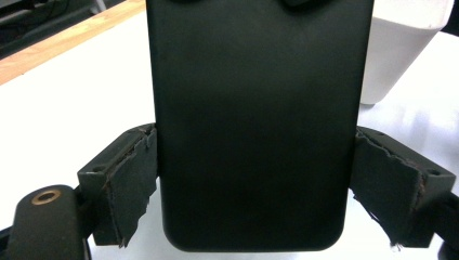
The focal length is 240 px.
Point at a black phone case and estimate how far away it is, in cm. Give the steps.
Location: (259, 60)
Edges: (157, 125), (355, 125)
Apparent span = 355 - 157 = 198 px
True span: about 7.4 cm
Depth = focal length * true span / apparent span = 240 * 7.4 / 198 = 9.0 cm
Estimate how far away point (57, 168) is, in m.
0.214
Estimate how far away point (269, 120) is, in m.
0.087
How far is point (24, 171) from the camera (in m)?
0.213
